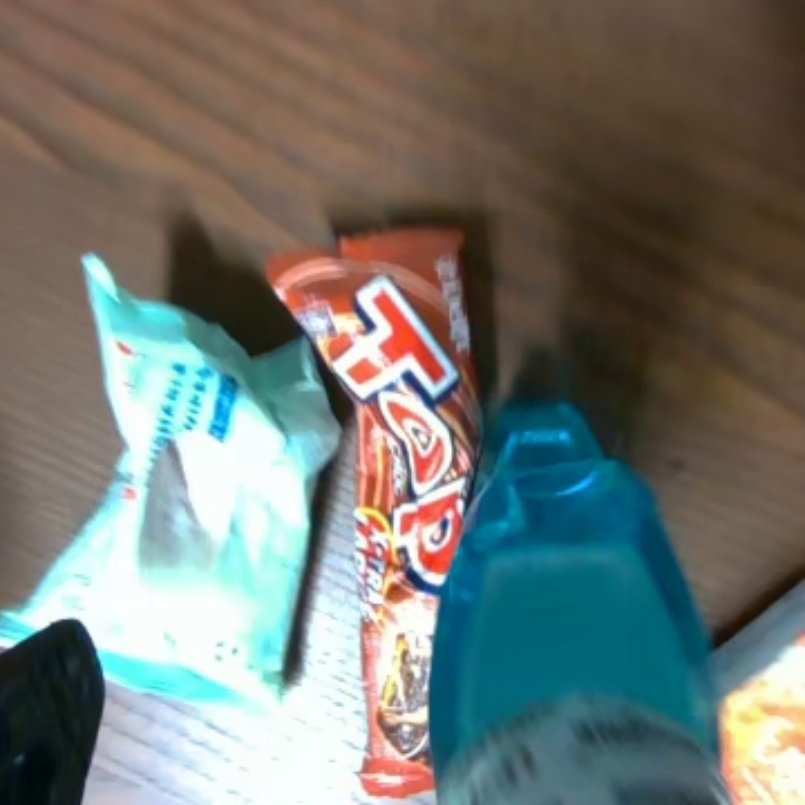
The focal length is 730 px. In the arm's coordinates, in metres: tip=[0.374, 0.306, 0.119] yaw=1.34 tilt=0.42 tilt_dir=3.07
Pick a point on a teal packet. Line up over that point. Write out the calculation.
Teal packet: at (177, 571)
Where the gripper would land: (469, 527)
Gap right in the picture ≈ -0.077 m
Gap up in the picture ≈ -0.013 m
Picture right, in the arm's axes = (cos(yaw), sin(yaw)) = (cos(1.34), sin(1.34)) = (0.229, 0.973)
Picture up, in the arm's axes = (-sin(yaw), cos(yaw)) = (-0.973, 0.229)
Move = gap right × picture right + gap up × picture up = -0.077 × (0.229, 0.973) + (-0.013) × (-0.973, 0.229) = (-0.005, -0.078) m
New position = tip + move = (0.374, 0.306) + (-0.005, -0.078) = (0.369, 0.228) m
Length of the move = √((-0.005)² + (-0.078)²) = 0.078 m
Lined up already (within 0.02 m)? 0.078 ≥ 0.02, so no
